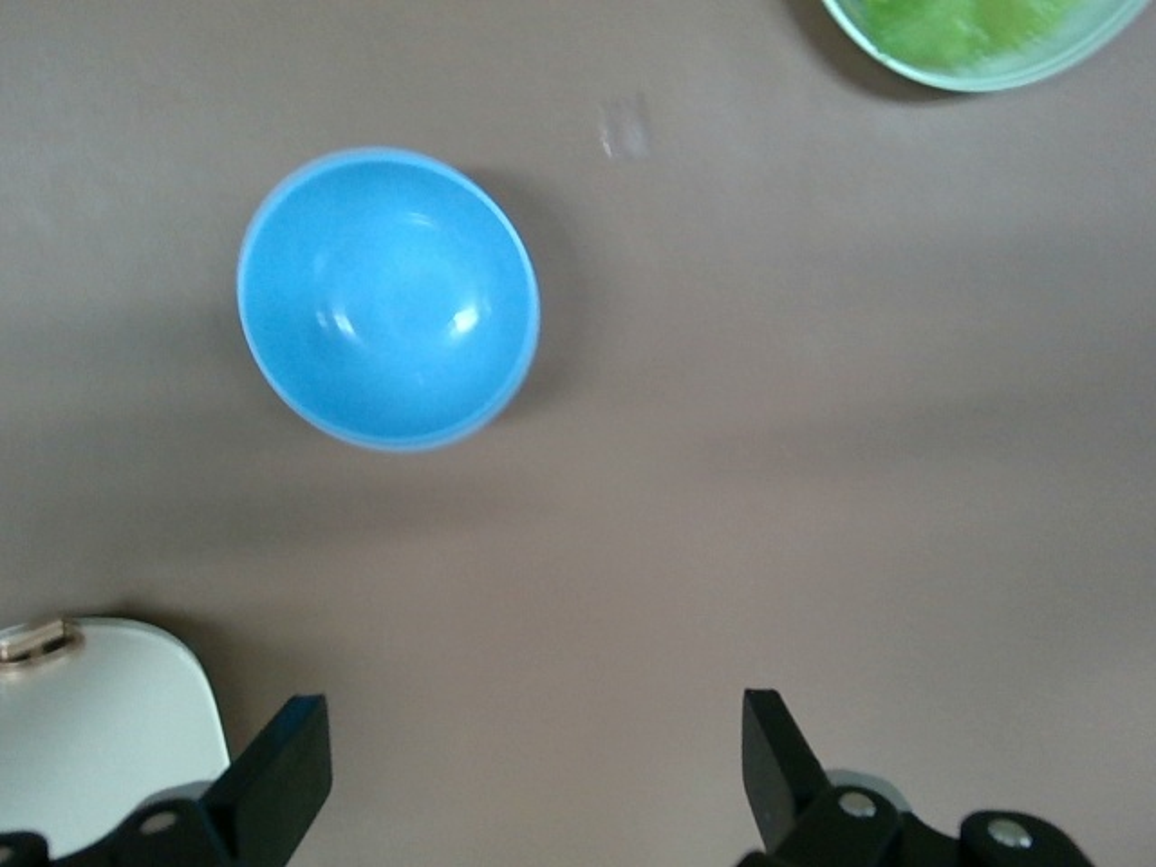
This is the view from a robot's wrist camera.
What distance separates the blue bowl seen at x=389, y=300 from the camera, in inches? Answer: 14.4 in
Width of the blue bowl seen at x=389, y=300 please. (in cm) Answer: 13.7 cm
